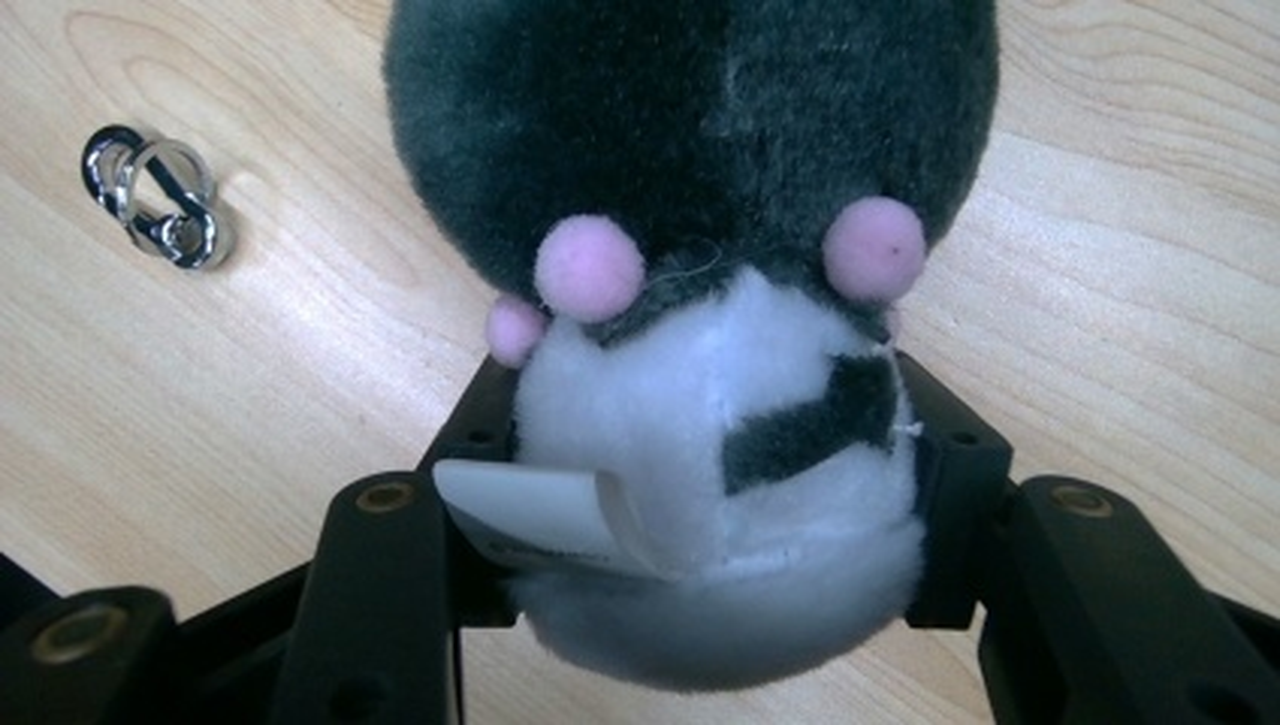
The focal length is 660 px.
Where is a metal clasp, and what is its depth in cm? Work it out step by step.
Location: (185, 237)
Opposite edges: (102, 127), (218, 258)
Size in pixels = sqrt((218 - 102)^2 + (258 - 127)^2) = 175 px
True size: about 4.8 cm
Distance from the camera = focal length * true size / size in pixels = 660 * 4.8 / 175 = 18.1 cm
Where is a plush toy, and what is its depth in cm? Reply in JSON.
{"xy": [689, 161], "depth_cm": 6.8}
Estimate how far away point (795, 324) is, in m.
0.071
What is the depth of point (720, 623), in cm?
6.9
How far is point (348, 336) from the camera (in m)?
0.179
